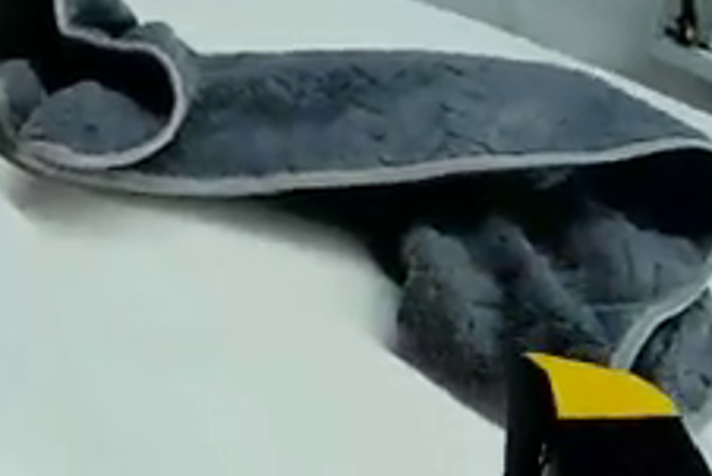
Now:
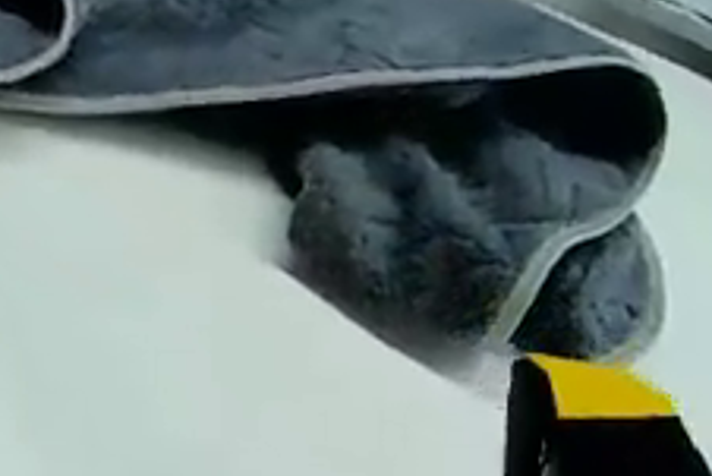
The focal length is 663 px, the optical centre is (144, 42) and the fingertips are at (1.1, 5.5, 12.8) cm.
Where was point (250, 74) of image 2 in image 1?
[355, 156]
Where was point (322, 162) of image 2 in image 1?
[426, 246]
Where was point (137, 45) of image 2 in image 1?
[242, 125]
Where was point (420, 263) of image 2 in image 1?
[524, 345]
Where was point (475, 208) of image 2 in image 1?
[568, 290]
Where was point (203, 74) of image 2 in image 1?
[309, 156]
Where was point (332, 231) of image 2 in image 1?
[439, 316]
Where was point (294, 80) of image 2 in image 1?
[400, 165]
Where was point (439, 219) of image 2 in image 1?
[541, 303]
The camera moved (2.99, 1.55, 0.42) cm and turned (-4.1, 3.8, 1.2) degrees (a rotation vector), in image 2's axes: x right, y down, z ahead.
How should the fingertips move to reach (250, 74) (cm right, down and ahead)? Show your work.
Same point in image 1: (355, 156)
Lens distortion: too large to triangulate
Depth ≈ 28.8 cm
Right of the camera = (x − centre x) × depth / focal length = (250 − 144) × 28.8 / 663 = 4.6 cm
Down from the camera = (y − centre y) × depth / focal length = (74 − 42) × 28.8 / 663 = 1.4 cm
Offset = (right, down, depth) − fingertips = (4.6, 1.4, 28.8) − (1.1, 5.5, 12.8) = (3.5, -4.1, 16.0) cm
Between the fingers? no
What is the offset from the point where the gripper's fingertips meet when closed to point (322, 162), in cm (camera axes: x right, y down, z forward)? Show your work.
Same point in image 1: (426, 246)
Lens distortion: too large to triangulate
Depth ≈ 25.3 cm
Right of the camera ≈ 7.1 cm
Down from the camera ≈ 4.7 cm
Offset = (right, down, depth) − fingertips = (7.1, 4.7, 25.3) − (1.1, 5.5, 12.8) = (6.0, -0.8, 12.5) cm
Between the fingers? no
